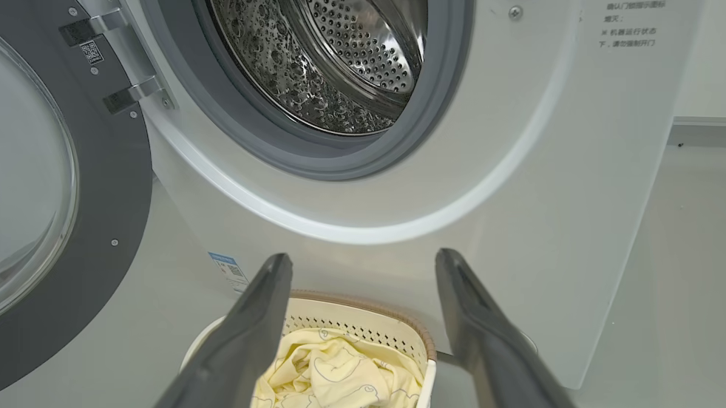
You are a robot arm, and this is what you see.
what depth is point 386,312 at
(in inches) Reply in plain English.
Relative to the camera, point 386,312 sits at a depth of 16.9 in.
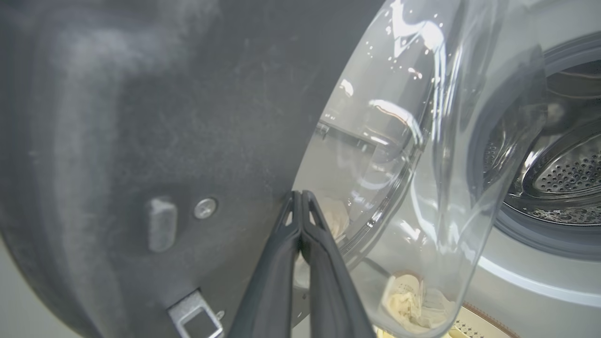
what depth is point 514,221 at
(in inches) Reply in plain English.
Relative to the camera, point 514,221 sits at a depth of 14.4 in.
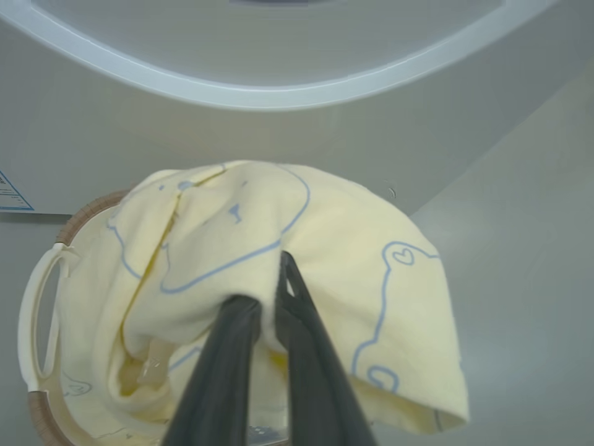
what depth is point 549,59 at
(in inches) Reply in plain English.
Relative to the camera, point 549,59 sits at a depth of 9.6 in.
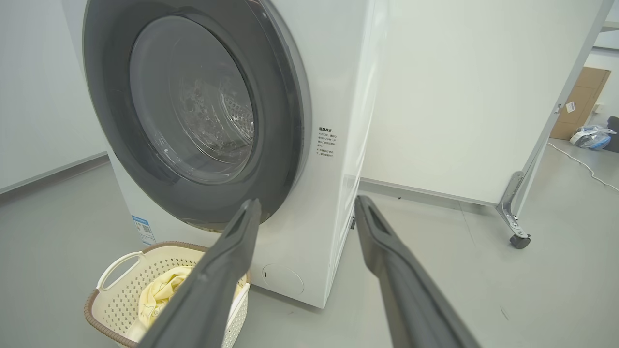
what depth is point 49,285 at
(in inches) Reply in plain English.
Relative to the camera, point 49,285 sits at a depth of 22.9 in.
